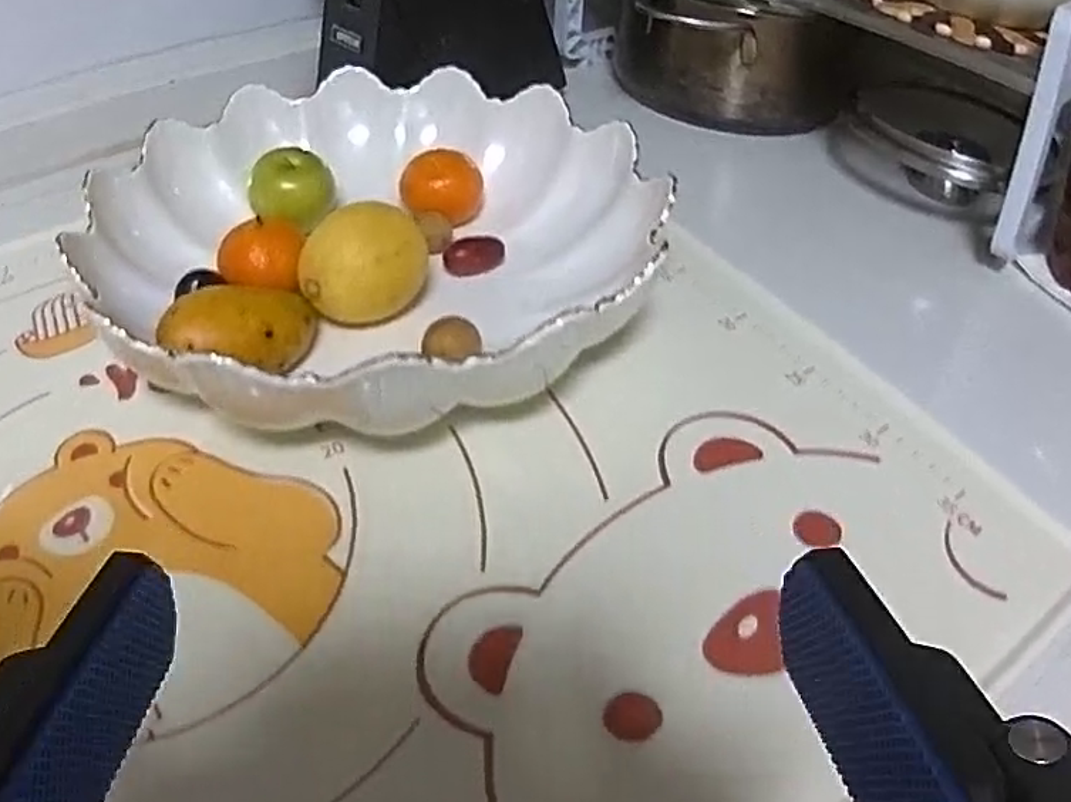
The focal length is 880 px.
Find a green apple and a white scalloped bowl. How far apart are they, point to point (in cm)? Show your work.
Green apple: at (292, 182), depth ≈ 45.3 cm
White scalloped bowl: at (576, 215), depth ≈ 46.0 cm
Offset across the image ≈ 15.1 cm
Depth offset = 46.0 − 45.3 = 0.7 cm
Straight-line distance = √(offset across the image² + depth offset²) = √(15.1² + 0.7²) = 15.1 cm
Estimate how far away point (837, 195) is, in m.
0.551
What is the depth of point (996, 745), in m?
0.069
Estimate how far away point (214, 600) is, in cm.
29.6
